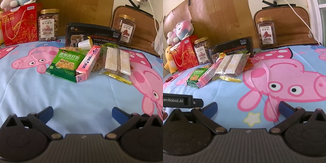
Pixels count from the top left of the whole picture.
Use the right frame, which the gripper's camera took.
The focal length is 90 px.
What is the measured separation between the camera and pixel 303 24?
42.2cm

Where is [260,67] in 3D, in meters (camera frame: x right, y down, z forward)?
(0.047, -0.039, 0.264)

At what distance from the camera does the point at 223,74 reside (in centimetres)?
24.1

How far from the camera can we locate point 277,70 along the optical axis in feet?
0.756

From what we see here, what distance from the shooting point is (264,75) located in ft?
0.748

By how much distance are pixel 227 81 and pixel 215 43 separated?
45.1 cm

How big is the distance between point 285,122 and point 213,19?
2.141 feet

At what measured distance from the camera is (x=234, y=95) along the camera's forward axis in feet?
0.636

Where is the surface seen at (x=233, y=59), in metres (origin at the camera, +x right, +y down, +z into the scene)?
(-0.032, -0.062, 0.260)

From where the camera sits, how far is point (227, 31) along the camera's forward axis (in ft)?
1.745

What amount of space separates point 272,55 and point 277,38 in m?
0.255

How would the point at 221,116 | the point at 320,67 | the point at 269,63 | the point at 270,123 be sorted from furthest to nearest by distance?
the point at 269,63, the point at 320,67, the point at 221,116, the point at 270,123

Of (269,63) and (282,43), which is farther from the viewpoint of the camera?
(282,43)

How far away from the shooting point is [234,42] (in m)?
0.346

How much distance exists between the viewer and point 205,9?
0.441 metres

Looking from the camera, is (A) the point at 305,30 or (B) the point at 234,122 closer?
(B) the point at 234,122

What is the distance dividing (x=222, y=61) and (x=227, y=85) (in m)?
0.086
